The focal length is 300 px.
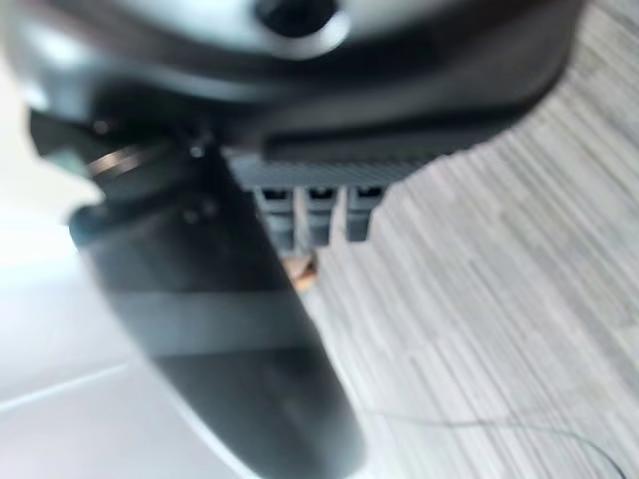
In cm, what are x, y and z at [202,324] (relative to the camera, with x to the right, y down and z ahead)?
(-2.3, 1.5, 6.1)

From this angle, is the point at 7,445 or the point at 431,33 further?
the point at 7,445

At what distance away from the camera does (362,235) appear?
6.21 inches

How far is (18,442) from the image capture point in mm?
1634

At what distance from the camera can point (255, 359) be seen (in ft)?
0.226

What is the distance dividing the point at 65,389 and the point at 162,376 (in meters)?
2.438

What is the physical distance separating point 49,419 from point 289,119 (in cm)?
249.1

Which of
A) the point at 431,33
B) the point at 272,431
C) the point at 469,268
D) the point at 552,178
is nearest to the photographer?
the point at 431,33

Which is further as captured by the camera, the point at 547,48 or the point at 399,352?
the point at 399,352

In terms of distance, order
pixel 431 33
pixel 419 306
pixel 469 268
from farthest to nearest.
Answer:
1. pixel 419 306
2. pixel 469 268
3. pixel 431 33

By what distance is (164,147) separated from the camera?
0.061m

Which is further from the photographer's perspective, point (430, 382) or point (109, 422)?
point (109, 422)

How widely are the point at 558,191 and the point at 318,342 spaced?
0.644m

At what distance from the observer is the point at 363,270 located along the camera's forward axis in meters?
1.093

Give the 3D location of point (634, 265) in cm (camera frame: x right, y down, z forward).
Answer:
(50.9, 2.6, 47.5)

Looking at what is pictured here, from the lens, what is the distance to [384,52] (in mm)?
53

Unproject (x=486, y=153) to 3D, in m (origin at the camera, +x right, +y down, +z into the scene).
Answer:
(0.359, -0.206, 0.638)

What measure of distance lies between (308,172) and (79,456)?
245.1 cm

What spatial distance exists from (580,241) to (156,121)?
2.257ft

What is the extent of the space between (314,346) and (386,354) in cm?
109.6

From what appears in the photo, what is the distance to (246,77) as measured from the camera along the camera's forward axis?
5.3 cm

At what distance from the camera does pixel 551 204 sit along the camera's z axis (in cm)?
55.7

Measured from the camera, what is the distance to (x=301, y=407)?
8.2 cm
